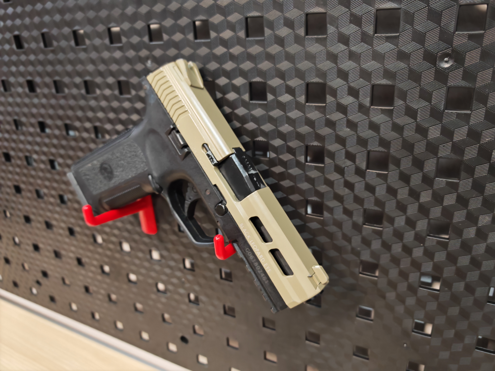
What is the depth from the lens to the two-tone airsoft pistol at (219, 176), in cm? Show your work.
Edges: (148, 75), (293, 306)
Actual span parallel to the image plane: about 20.1 cm
Span in the image = sqrt((293 - 148)^2 + (306 - 75)^2) = 273 px
Focal length: about 340 px
Distance from the camera = focal length * actual span / span in the image = 340 * 20.1 / 273 = 25.0 cm
